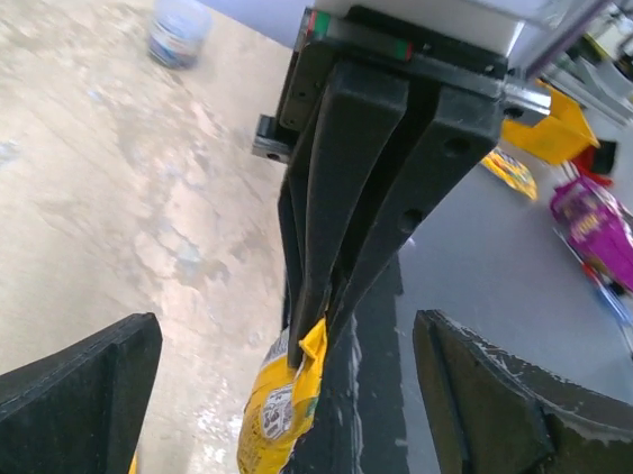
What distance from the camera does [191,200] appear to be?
432 mm

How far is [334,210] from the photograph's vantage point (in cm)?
16.2

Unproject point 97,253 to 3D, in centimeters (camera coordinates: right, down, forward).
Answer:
(-16.4, 1.2, 35.8)

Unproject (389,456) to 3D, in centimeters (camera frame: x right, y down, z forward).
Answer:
(5.8, 17.3, 37.8)

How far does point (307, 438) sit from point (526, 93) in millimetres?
292

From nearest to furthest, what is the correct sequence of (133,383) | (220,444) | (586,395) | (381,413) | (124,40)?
(586,395) < (133,383) < (220,444) < (381,413) < (124,40)

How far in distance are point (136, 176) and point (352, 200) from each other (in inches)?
12.15

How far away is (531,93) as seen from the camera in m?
0.149

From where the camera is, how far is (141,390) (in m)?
0.130

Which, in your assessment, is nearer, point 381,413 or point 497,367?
point 497,367

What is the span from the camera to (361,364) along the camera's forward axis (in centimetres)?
41.4

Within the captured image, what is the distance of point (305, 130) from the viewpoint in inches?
6.71

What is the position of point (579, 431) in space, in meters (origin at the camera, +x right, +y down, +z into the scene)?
(0.034, 0.025, 0.062)

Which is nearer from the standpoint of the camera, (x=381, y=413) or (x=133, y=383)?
(x=133, y=383)

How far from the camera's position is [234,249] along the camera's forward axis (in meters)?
0.425

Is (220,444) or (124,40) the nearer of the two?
(220,444)

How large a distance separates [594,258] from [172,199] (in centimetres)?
56.9

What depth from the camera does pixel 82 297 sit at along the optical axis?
0.335 metres

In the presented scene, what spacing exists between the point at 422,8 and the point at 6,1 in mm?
482

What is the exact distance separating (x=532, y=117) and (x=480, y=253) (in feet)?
1.575

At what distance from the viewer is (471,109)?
13.6cm

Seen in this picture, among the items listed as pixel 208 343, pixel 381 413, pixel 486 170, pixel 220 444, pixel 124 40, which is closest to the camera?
pixel 220 444

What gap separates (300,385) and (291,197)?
0.082 metres
